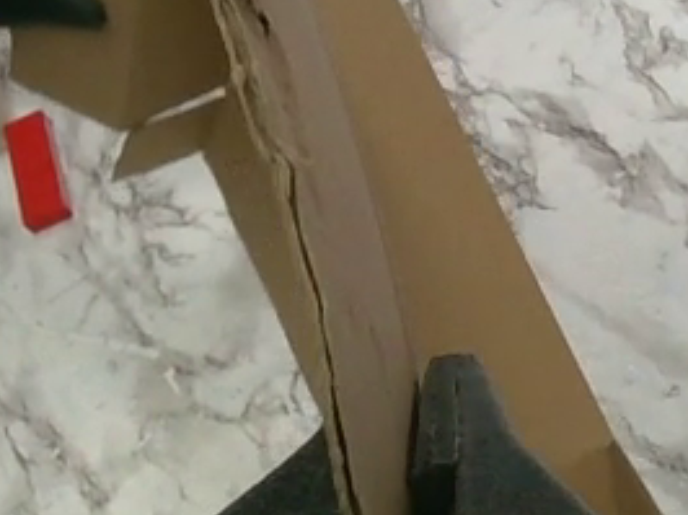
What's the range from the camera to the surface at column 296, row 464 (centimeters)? The camera is 10.2 cm from the surface at column 296, row 464.
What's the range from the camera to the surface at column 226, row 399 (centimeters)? The camera is 59.7 cm from the surface at column 226, row 399.
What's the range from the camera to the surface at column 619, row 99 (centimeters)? The camera is 62.1 cm from the surface at column 619, row 99.
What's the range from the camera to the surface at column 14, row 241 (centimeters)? The camera is 68.9 cm from the surface at column 14, row 241.
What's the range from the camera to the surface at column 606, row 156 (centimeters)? The camera is 60.5 cm from the surface at column 606, row 156.
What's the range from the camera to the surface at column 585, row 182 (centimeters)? The camera is 60.0 cm from the surface at column 585, row 182.
